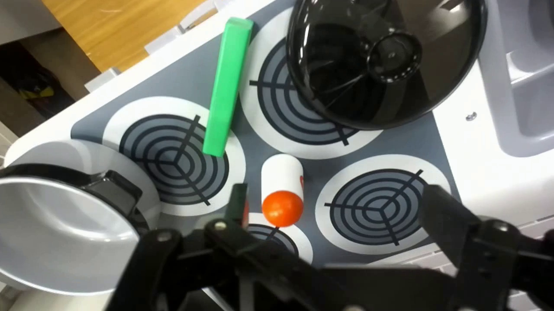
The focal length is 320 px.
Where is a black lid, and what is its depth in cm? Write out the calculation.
Position in the image: (341, 73)
Opposite edges: (286, 65), (472, 65)
Apparent size = 472 - 286 = 186 px
Real size ≈ 12.3 cm
Depth = focal length · real size / apparent size = 320 · 12.3 / 186 = 21.2 cm
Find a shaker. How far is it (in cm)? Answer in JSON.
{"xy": [281, 174], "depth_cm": 23.3}
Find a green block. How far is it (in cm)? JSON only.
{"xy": [228, 87], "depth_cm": 19.7}
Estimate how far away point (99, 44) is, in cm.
72.2
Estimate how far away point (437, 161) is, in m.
0.254
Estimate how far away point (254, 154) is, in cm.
25.6
